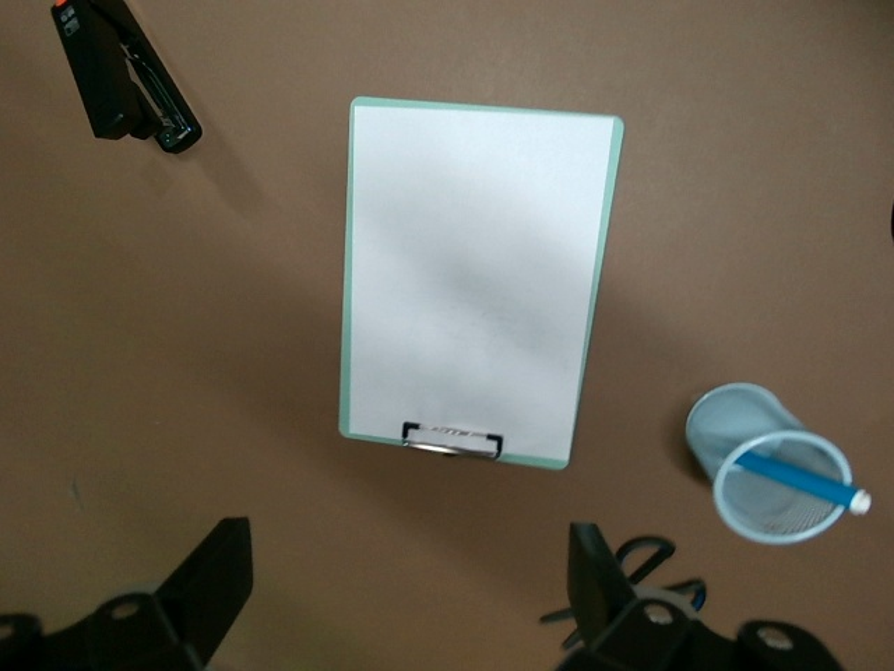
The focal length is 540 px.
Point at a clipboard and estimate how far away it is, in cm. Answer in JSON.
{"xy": [479, 206], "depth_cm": 45.4}
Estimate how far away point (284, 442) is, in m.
0.545
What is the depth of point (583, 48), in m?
0.413
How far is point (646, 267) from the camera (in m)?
0.448
